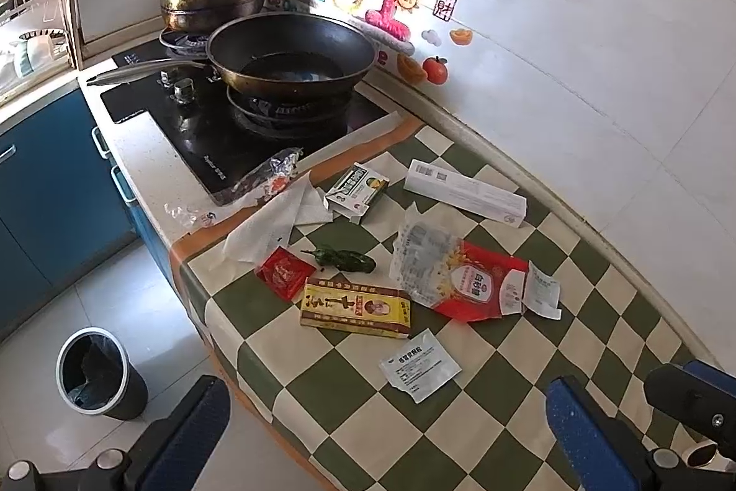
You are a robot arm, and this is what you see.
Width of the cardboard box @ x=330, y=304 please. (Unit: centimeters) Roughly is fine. 6 cm
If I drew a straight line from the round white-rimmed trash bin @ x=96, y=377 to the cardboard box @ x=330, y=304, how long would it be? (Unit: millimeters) 949 mm
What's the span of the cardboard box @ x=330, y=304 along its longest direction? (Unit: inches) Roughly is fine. 5 in
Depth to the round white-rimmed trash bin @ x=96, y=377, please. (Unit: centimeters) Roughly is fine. 87 cm
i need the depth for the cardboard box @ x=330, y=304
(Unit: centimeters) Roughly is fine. 47 cm
